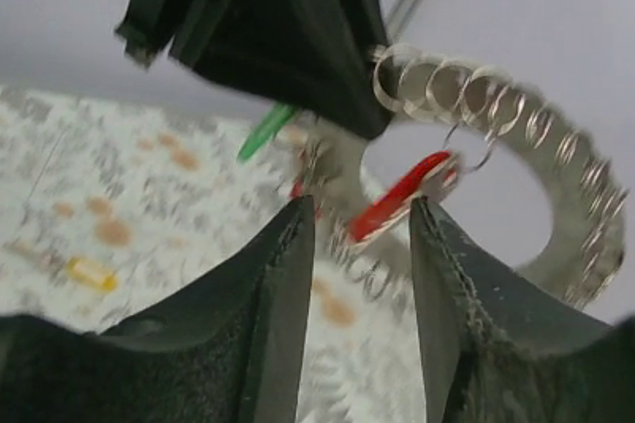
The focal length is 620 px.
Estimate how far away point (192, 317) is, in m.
0.077
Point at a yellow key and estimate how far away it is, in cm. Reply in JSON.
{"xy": [89, 273], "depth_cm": 58.5}
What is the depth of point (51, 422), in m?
0.033
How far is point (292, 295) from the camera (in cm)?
10.4
